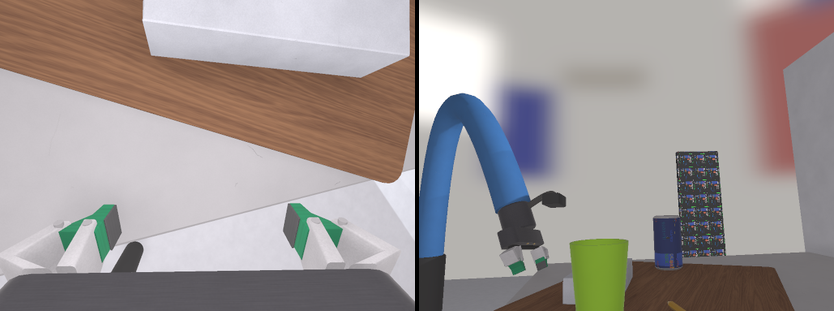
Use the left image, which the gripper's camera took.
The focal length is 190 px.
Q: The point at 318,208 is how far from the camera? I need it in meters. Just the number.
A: 1.133
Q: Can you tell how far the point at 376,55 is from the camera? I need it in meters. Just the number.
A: 0.139
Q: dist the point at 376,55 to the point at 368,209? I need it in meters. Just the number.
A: 1.415
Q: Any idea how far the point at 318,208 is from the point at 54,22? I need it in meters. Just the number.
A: 1.317
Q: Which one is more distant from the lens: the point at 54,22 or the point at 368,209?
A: point at 368,209
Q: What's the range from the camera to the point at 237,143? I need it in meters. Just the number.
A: 0.157
